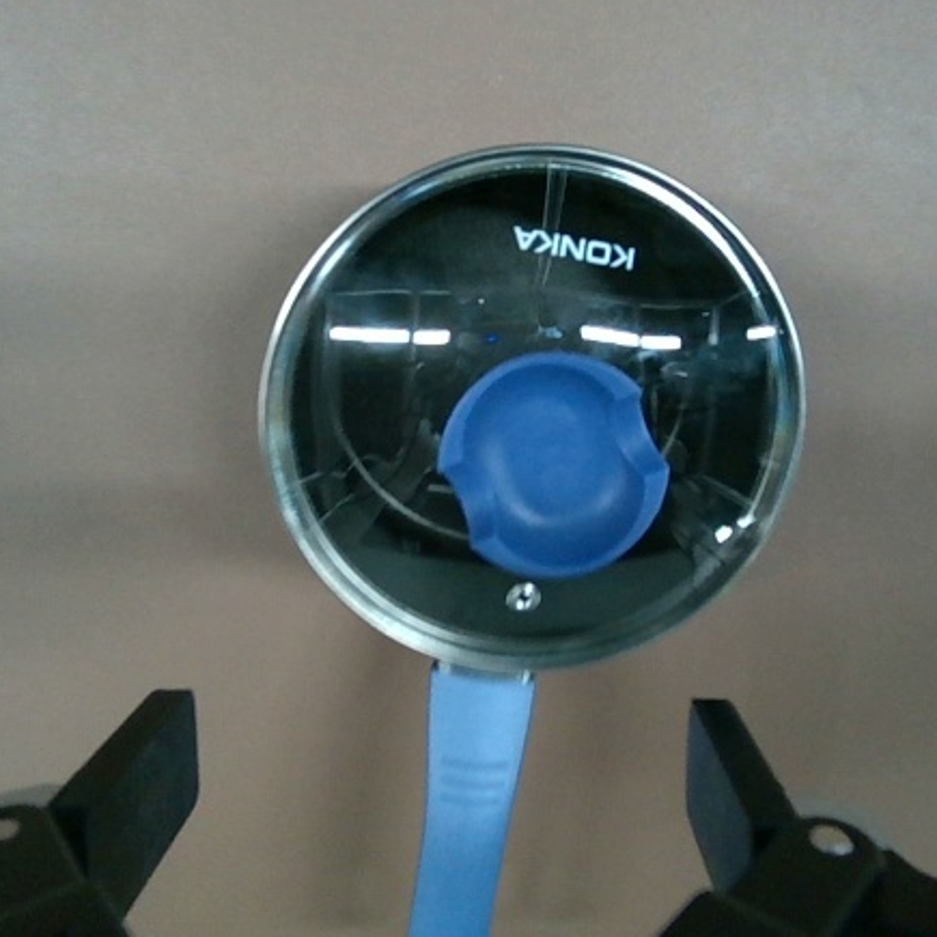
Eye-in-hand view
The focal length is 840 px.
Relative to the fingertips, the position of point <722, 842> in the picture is lower.
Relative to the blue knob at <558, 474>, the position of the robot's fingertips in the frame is lower.
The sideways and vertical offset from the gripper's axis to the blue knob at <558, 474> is 27 millimeters to the right and 45 millimeters up.
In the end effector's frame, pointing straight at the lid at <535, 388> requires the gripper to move up.
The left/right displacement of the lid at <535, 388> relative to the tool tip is 20 millimeters to the right.
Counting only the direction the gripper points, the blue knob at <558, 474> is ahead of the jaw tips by 63 millimeters.
